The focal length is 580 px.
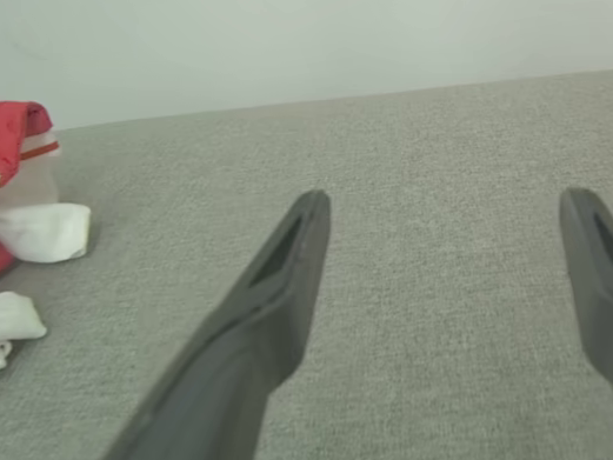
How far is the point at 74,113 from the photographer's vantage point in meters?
0.612

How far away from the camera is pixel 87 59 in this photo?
57.7cm

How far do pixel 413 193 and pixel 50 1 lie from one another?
436mm

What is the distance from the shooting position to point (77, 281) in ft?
0.898

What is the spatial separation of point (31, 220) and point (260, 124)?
0.471ft

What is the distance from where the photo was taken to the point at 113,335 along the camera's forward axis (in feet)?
0.789

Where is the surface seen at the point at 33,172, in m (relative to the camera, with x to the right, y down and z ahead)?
(-0.125, -0.028, 0.301)

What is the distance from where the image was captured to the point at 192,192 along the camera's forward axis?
0.312 m

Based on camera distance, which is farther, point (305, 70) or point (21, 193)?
point (305, 70)

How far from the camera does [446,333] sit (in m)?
0.197

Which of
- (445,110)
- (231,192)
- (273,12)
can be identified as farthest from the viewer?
(273,12)

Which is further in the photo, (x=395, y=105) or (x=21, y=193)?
(x=395, y=105)

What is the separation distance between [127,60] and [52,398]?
1.371 ft

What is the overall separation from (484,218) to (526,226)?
0.064 feet

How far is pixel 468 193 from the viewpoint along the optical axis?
25.6 cm

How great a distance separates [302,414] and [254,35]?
1.400ft

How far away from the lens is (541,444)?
6.27 inches

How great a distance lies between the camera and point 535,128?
0.296 meters

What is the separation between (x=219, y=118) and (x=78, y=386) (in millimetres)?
216

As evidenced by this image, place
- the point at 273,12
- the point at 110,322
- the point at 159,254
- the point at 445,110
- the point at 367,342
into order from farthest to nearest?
1. the point at 273,12
2. the point at 445,110
3. the point at 159,254
4. the point at 110,322
5. the point at 367,342

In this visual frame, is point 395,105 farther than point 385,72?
No

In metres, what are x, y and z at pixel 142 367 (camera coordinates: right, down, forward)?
(-0.056, 0.048, 0.223)

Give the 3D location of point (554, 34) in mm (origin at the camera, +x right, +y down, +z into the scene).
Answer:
(233, -186, 498)
